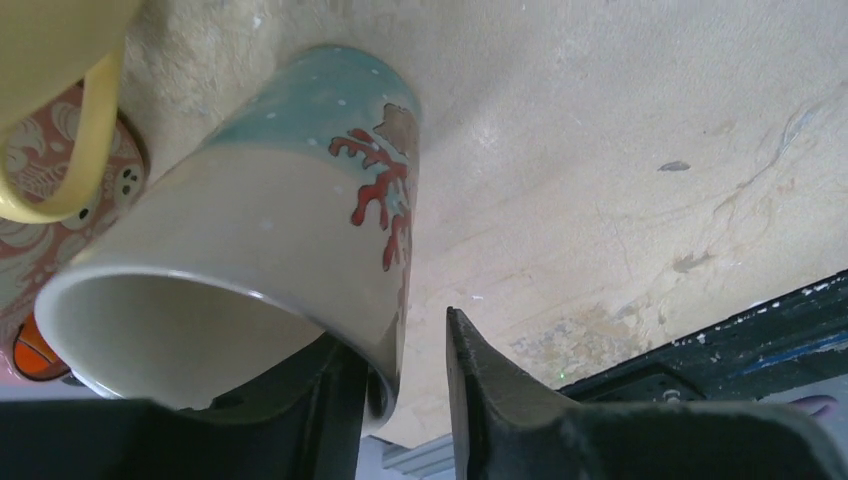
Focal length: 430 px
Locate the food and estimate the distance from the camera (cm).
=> No food in view, so I can't say.
Point to the teal mug.
=> (300, 220)
